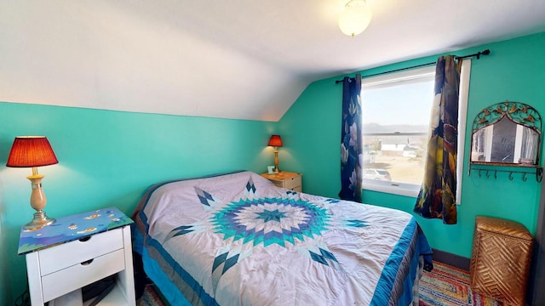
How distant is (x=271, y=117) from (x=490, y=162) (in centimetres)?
267

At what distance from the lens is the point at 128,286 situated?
1501mm

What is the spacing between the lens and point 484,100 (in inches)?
75.1

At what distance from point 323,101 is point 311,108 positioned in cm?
22

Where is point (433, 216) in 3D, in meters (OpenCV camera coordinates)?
(1.70, 0.67, 2.11)

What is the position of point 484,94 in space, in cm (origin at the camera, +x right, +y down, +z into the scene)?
(203, -56, 191)

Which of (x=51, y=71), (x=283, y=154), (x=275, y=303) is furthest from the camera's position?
(x=283, y=154)

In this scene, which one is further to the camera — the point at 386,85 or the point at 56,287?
the point at 386,85

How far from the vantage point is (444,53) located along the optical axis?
81.0 inches

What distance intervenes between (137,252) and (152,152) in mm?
973

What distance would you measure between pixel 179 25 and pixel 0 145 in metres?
1.51

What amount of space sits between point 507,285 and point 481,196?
0.74 metres

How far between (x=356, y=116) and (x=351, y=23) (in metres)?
1.56

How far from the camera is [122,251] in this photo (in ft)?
4.90

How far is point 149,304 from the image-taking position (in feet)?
5.36

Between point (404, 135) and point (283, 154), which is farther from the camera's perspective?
point (283, 154)

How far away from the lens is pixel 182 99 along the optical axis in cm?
222

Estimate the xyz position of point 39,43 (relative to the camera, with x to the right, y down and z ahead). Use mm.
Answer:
(-1491, -700, 1277)

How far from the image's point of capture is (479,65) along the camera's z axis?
1.92 m

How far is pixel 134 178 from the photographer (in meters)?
2.04

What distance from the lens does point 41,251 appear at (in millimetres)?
1191

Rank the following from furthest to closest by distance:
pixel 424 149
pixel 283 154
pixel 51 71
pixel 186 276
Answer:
pixel 283 154 > pixel 424 149 > pixel 51 71 > pixel 186 276
